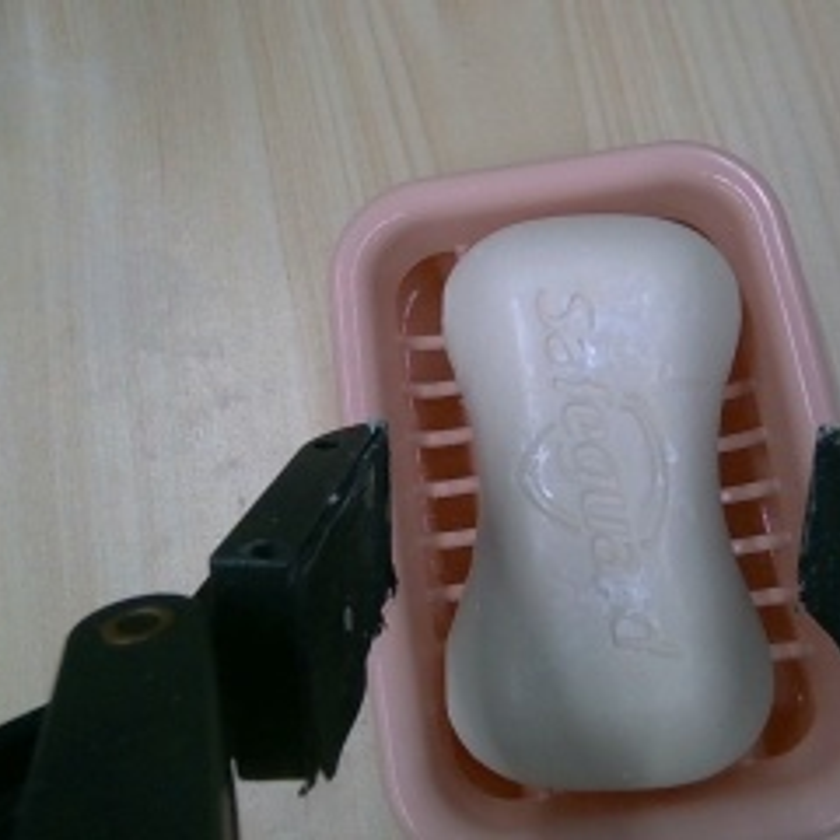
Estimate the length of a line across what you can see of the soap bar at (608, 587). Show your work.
Actual size ≈ 9.0 cm
Edges: (608, 218), (608, 789)
Size in the image = 789 - 218 = 571 px
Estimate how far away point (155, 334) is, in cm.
17.4
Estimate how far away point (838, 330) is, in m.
0.17
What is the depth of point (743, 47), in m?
0.18
